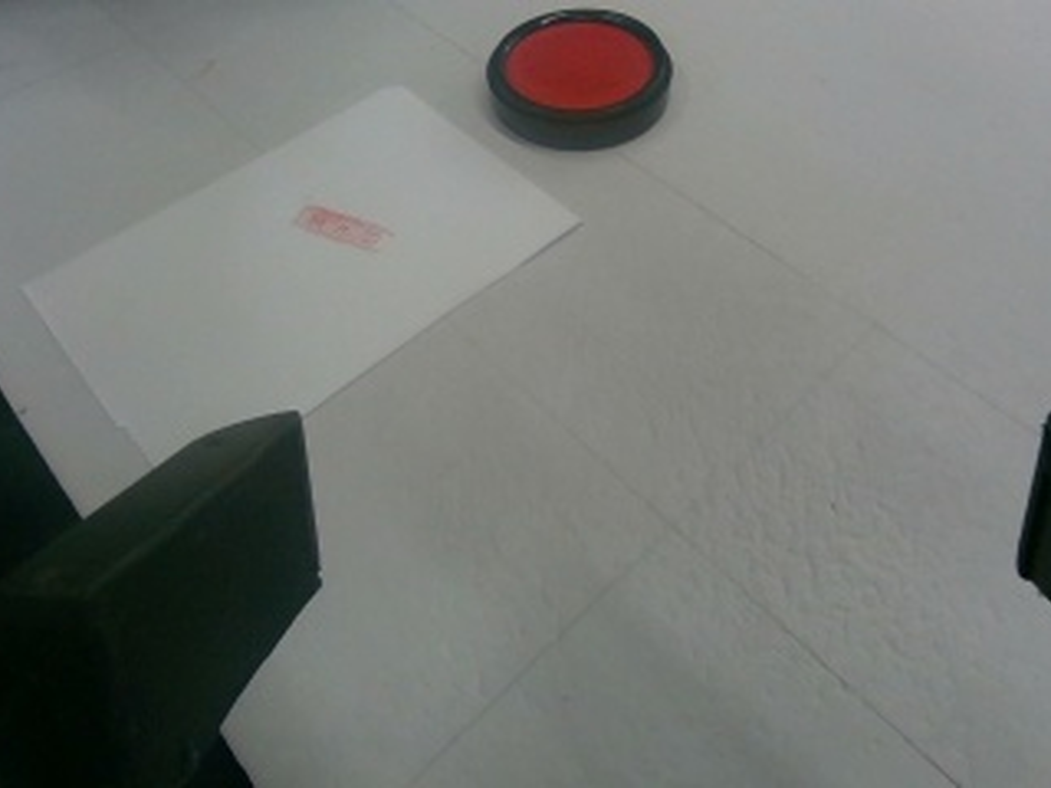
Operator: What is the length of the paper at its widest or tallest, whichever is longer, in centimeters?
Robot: About 14.6 cm
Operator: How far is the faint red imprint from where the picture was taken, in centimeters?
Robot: About 24.0 cm
